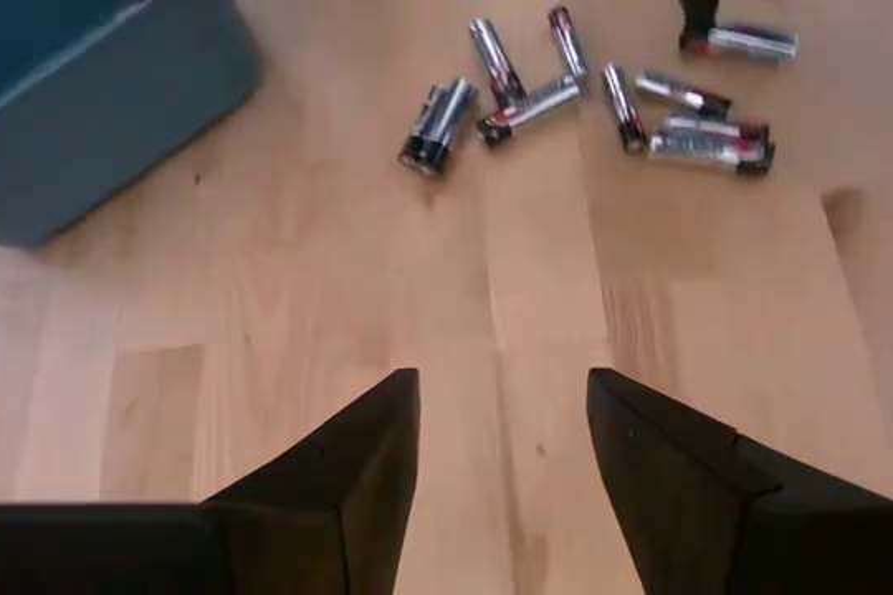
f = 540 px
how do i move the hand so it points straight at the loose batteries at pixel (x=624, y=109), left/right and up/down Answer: The move is 6.3 cm to the right and 5.5 cm up.
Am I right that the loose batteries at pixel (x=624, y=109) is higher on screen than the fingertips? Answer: Yes.
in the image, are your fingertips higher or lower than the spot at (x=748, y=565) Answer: The fingertips are higher in the image.
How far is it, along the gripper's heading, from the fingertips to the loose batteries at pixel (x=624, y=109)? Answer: About 16.1 cm along the axis.
